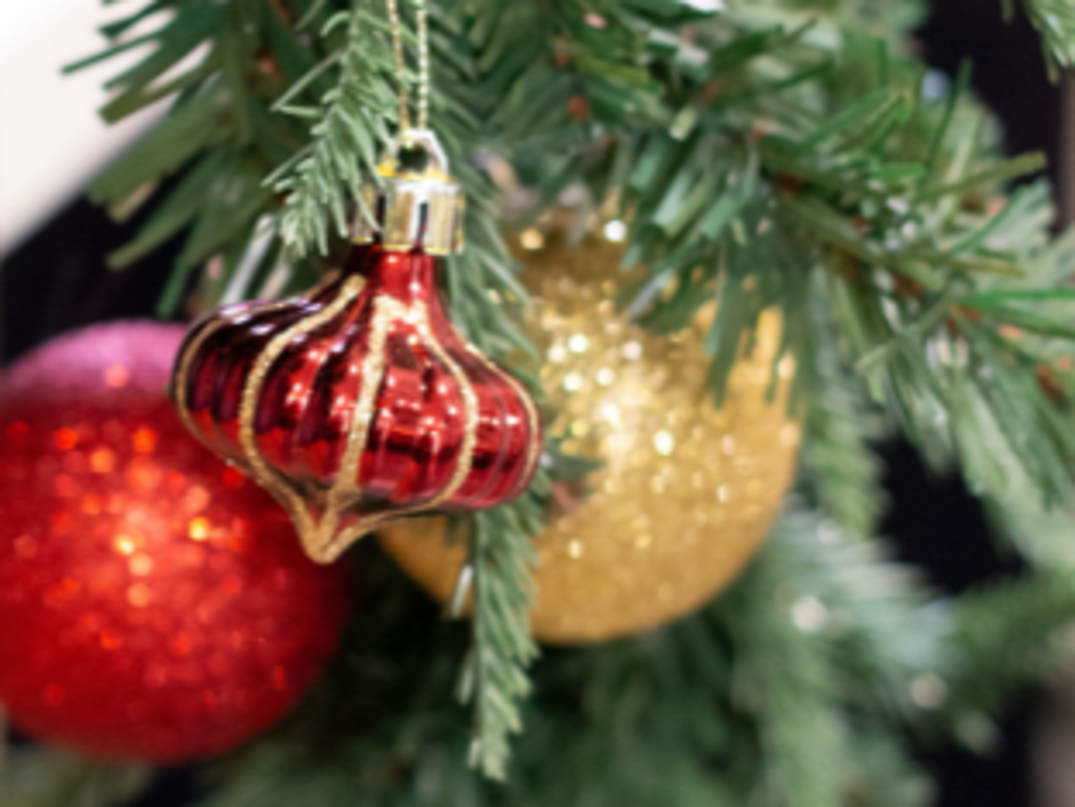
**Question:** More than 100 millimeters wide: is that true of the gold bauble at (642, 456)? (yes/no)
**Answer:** no

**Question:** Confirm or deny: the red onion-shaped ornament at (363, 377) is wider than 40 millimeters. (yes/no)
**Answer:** yes

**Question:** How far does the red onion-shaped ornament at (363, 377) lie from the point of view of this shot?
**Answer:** Around 349 millimeters.

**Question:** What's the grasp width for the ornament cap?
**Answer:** I'd put it at 15 millimeters.

